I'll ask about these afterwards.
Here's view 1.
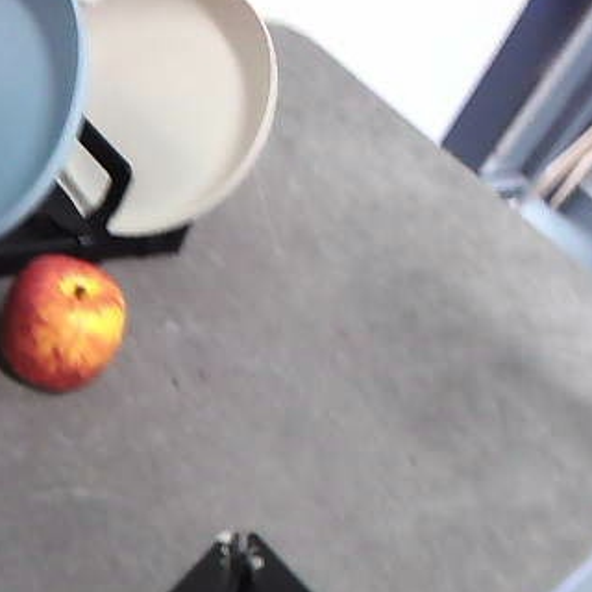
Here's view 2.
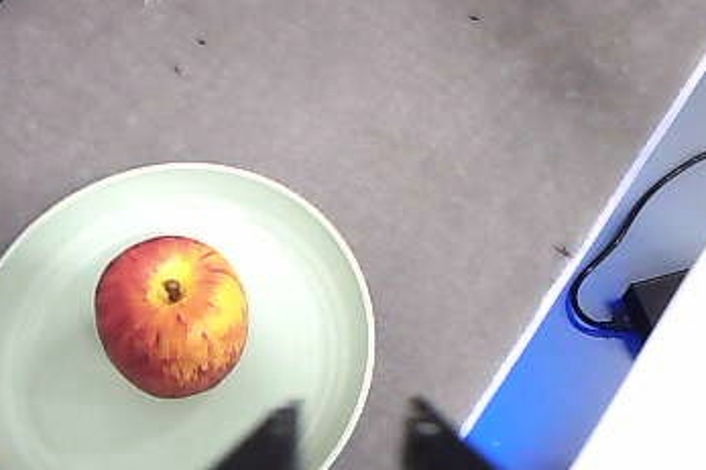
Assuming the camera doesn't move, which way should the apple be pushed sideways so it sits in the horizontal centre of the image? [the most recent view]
right

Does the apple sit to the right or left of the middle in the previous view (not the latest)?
left

